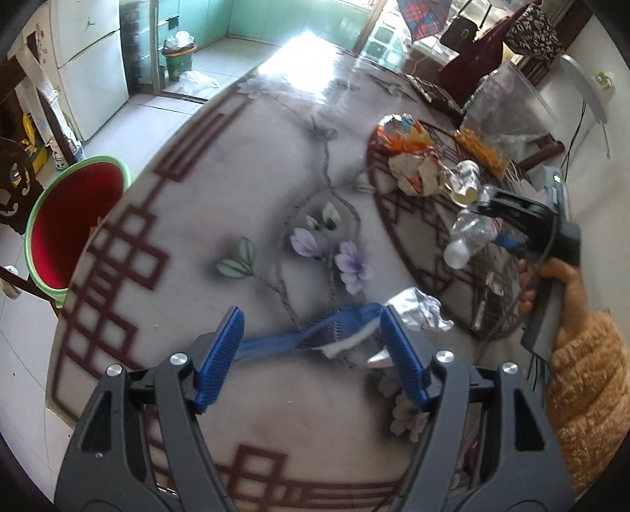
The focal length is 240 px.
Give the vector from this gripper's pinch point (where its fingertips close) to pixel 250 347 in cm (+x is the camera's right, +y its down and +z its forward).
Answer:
(-5.1, 4.7, 4.9)

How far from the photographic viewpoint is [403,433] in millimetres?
179

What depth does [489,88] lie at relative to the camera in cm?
34.8

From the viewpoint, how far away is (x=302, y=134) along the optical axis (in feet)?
0.961

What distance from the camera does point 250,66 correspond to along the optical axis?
160.3 centimetres

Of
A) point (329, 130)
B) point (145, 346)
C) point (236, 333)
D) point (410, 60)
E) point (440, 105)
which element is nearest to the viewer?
point (236, 333)

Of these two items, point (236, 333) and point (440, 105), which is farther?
point (440, 105)

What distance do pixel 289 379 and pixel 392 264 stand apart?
15.7cm

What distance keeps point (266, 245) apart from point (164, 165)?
15.0 centimetres

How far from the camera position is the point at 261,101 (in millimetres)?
302

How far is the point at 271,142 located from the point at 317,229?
12.6 centimetres

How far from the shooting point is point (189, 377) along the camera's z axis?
68 millimetres

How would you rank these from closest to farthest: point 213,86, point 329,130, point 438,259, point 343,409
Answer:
point 343,409, point 438,259, point 329,130, point 213,86

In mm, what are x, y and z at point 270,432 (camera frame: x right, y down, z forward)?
(-35, 153, 154)

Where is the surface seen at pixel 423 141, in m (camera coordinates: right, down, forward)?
(0.157, -0.149, 0.296)

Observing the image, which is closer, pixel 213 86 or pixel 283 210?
pixel 283 210

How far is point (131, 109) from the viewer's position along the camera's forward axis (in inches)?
43.75

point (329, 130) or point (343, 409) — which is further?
point (329, 130)

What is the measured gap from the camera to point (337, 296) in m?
0.219

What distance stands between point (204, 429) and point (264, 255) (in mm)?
165

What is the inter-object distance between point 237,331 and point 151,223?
16.0cm

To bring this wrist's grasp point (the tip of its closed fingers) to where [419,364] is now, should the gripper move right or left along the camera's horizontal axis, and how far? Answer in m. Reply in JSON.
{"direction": "right", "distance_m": 0.039}

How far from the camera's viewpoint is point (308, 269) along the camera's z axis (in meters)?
0.222

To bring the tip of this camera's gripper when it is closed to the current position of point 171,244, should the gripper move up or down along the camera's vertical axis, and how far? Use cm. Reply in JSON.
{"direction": "up", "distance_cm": 3.7}

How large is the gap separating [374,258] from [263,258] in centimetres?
11.3

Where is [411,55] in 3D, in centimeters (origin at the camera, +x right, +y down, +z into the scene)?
(46.0, -89.9, 80.0)

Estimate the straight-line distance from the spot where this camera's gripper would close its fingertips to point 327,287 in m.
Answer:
0.091
